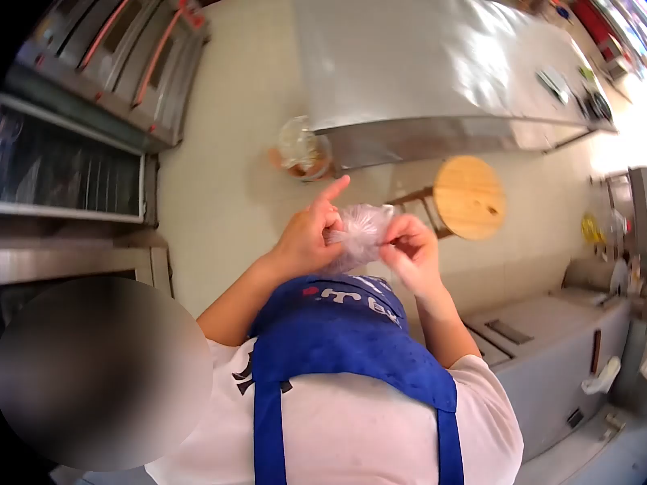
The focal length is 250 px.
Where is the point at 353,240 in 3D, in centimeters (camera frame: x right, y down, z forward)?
(4.0, -0.3, 33.4)

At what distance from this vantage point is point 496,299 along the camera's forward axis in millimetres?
1158

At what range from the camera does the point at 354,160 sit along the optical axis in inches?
47.39

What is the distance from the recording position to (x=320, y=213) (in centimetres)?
30.7

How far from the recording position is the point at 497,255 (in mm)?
1105

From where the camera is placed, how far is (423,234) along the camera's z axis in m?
0.29

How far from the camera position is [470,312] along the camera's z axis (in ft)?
4.05

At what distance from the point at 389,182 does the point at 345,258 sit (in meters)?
1.07

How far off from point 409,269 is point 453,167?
23.24 inches

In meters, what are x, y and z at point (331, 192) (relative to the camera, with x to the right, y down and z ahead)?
(0.010, -0.062, 0.303)

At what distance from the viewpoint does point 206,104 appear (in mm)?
1940

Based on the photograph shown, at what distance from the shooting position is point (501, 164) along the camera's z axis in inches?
44.51

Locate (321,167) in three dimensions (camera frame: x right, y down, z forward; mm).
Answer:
(-14, -369, 1179)

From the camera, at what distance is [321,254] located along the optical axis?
32.3 centimetres
